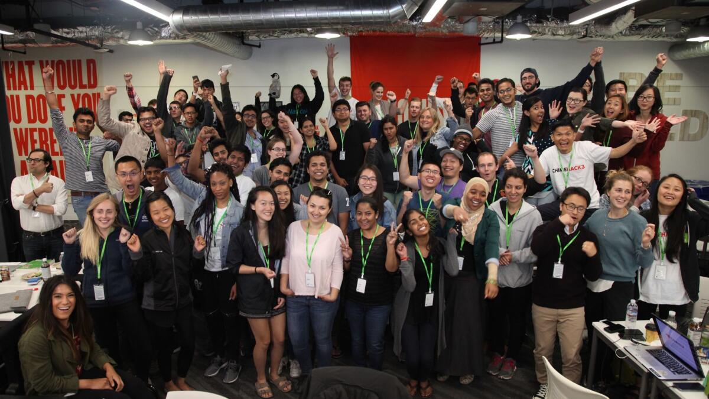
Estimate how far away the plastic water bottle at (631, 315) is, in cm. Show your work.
Edge pixels: (633, 298), (630, 329)
Actual span ≈ 19.5 cm
Apparent span = √((633 - 630)² + (329 - 298)²) = 31 px
Focal length ≈ 430 px
Depth = focal length · actual span / apparent span = 430 · 19.5 / 31 = 270.5 cm
